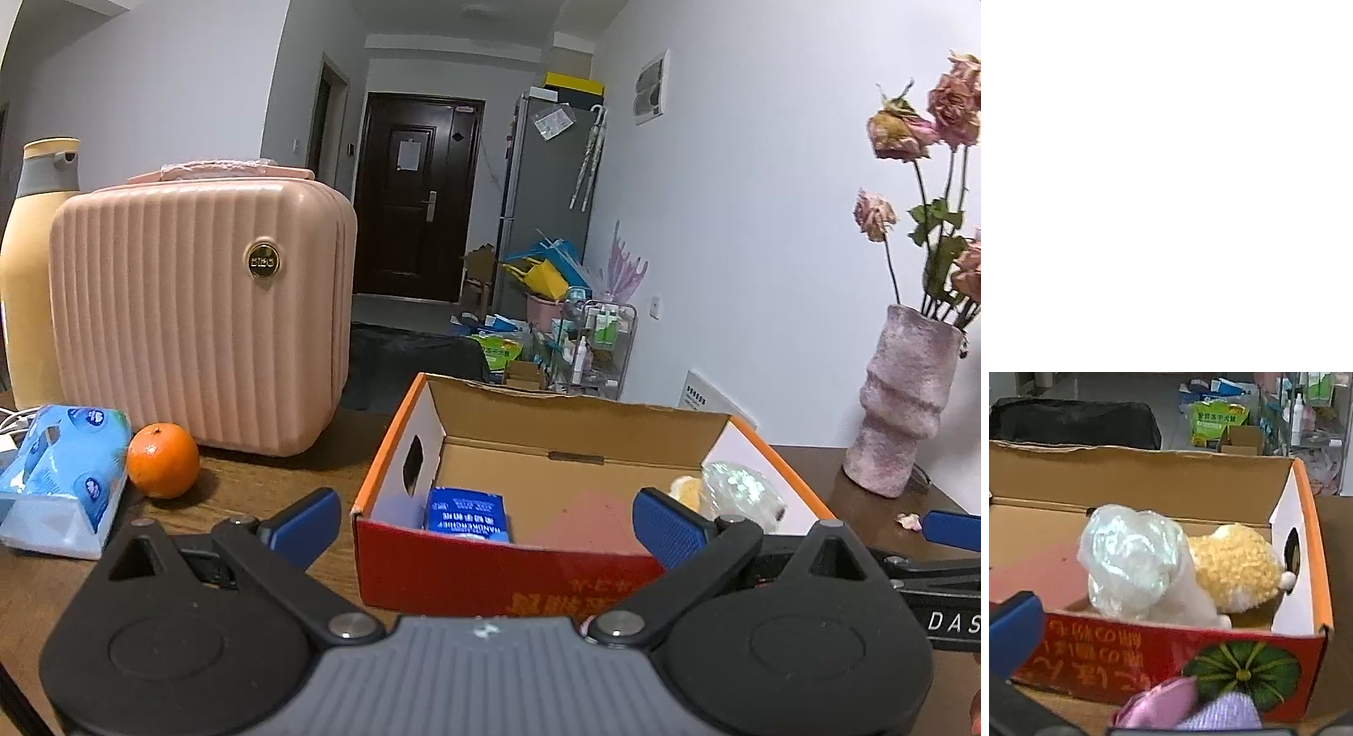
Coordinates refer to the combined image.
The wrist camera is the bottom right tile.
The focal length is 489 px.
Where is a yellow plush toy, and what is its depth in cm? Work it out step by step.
Pixel: (1235, 566)
Opposite edges: (1229, 524), (1259, 607)
Size in pixels = sqrt((1259 - 1229)**2 + (607 - 524)**2) = 88 px
Actual size ~ 5.8 cm
Distance = focal length * actual size / size in pixels = 489 * 5.8 / 88 = 32.2 cm
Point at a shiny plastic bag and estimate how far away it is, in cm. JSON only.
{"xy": [1130, 560], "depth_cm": 22.3}
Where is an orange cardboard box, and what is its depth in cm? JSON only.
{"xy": [1307, 534], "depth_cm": 30.4}
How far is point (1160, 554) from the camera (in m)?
0.225
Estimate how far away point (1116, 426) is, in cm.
114.9
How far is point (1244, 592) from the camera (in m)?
0.297
